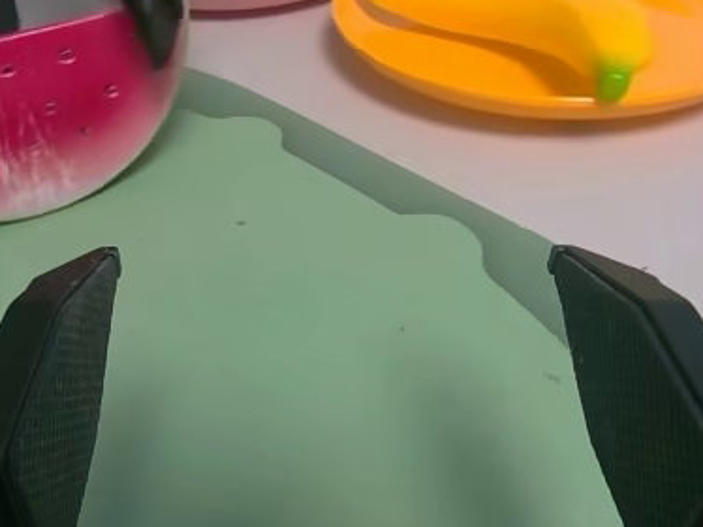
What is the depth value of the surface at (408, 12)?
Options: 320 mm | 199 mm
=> 320 mm
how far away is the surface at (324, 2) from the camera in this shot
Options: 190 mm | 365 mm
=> 365 mm
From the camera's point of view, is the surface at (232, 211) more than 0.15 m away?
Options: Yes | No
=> Yes
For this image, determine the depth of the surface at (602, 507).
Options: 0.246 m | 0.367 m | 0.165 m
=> 0.165 m
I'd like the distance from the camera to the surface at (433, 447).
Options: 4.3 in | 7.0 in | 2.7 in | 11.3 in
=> 7.0 in
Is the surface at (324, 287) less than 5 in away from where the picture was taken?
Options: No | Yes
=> No
